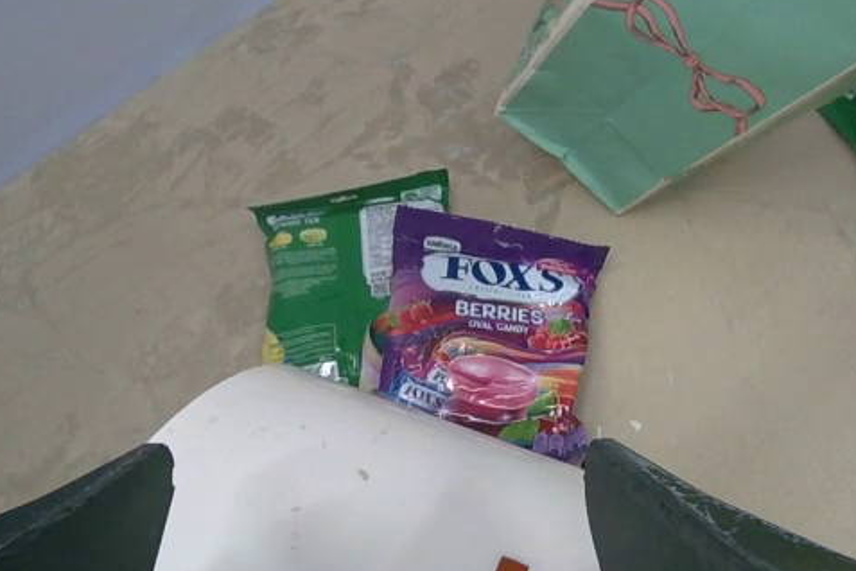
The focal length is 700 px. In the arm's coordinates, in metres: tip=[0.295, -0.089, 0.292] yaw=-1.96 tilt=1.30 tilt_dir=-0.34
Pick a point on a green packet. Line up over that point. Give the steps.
Green packet: at (331, 239)
Spot straight below the gripper: (408, 503)
Offset right in the picture ≈ -0.084 m
Offset up in the picture ≈ 0.226 m
Picture right, in the arm's axes = (cos(yaw), sin(yaw)) = (cos(-1.96), sin(-1.96)) = (-0.379, -0.925)
Picture up, in the arm's axes = (-sin(yaw), cos(yaw)) = (0.925, -0.379)
Move = offset right * picture right + offset up * picture up = -0.084 * (-0.379, -0.925) + 0.226 * (0.925, -0.379) = (0.241, -0.008) m
Goal = tip + move = (0.295, -0.089) + (0.241, -0.008) = (0.536, -0.097) m
Distance to move = sqrt(0.241^2 + (-0.008)^2) = 0.241 m
Lined up before the move (within 0.02 m)? 0.241 >= 0.02, so no
